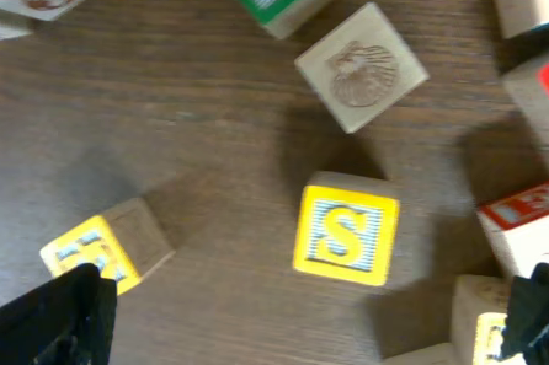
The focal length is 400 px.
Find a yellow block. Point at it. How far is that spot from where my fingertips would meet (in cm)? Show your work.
Where the fingertips would meet: pixel (289, 289), depth ≈ 9.5 cm
Yellow block: pixel (347, 218), depth ≈ 13.4 cm
Forward = object depth - fingertip depth = 13.4 - 9.5 = 3.9 cm
Right of the fingertips ≈ 1.9 cm
Down from the fingertips ≈ -1.0 cm
Distance = √(forward² + right² + down²) = √(3.9² + 1.9² + (-1.0)²) = 4.5 cm
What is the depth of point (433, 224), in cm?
16.0
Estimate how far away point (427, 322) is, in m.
0.16
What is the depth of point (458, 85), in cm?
15.4
